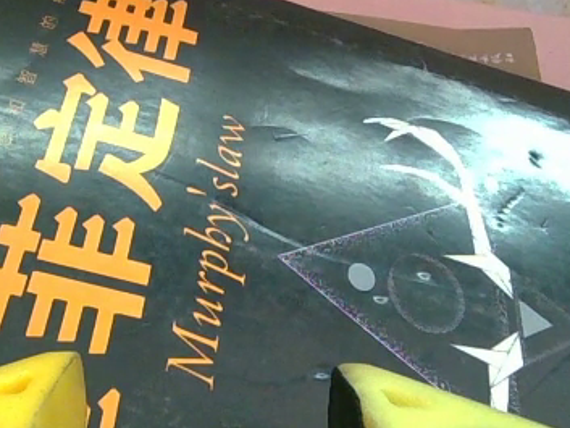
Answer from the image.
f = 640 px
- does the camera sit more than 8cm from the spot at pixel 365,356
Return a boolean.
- True
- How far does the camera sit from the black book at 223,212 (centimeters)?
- About 12.4cm
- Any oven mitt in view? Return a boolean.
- False
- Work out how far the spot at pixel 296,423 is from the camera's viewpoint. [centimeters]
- About 11.1cm
